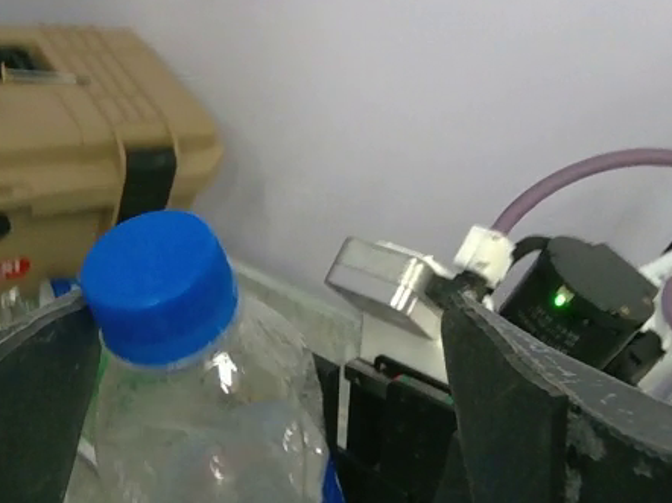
Prompt: Ranked by vertical place in the image, with rank 1 nearest the top edge, which of the blue-labelled plastic bottle at column 216, row 470 or the blue cap at column 158, row 283 has the higher-numbered rank?
[A] the blue-labelled plastic bottle
[B] the blue cap
Response: [A]

Prompt: If this image were split down the middle into two tiles, which tile would hold the blue-labelled plastic bottle at column 216, row 470, left or right?
[A] left
[B] right
Response: [A]

